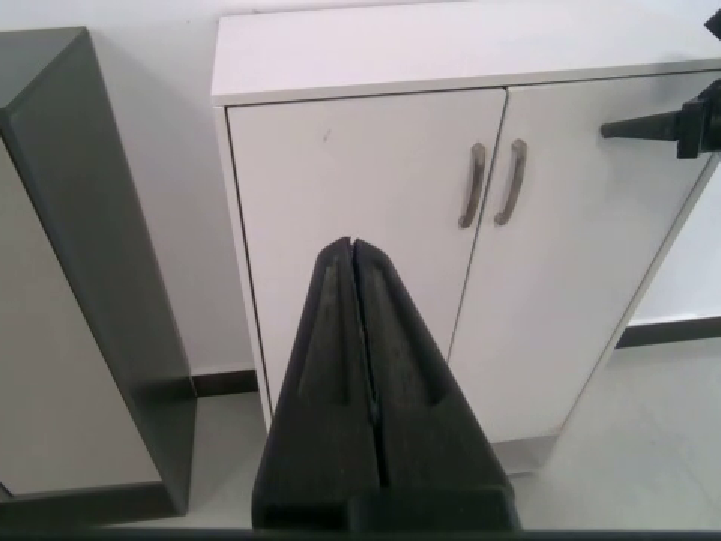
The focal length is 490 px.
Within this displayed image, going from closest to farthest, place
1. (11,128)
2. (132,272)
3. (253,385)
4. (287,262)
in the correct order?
(11,128), (287,262), (132,272), (253,385)

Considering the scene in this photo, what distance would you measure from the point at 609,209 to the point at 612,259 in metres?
0.08

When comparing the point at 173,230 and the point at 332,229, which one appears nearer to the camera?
the point at 332,229

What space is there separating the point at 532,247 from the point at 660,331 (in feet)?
2.73

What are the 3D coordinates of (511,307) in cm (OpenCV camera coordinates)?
(19.1, 4.8, 64.6)

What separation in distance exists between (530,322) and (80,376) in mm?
594

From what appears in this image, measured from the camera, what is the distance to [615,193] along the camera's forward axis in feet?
1.83

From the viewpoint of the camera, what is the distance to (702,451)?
40.97 inches

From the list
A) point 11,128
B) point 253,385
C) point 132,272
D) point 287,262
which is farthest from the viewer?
point 253,385

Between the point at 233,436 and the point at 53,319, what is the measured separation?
56.8 cm

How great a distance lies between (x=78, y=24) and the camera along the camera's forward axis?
23.26 inches

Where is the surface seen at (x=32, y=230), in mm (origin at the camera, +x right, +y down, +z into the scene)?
(-329, -40, 458)

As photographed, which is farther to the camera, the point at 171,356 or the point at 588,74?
the point at 171,356

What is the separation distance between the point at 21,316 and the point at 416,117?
1.580 ft

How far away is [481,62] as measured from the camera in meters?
0.47

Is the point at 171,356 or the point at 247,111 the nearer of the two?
the point at 247,111

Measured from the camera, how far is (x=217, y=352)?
3.277 feet

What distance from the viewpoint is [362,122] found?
0.45m

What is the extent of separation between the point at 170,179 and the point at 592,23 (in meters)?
0.60

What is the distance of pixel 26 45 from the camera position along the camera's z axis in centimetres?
52.5

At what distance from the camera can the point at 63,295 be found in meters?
0.51

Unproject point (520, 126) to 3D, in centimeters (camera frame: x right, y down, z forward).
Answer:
(15.1, -13.7, 48.4)

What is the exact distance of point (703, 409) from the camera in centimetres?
111.2
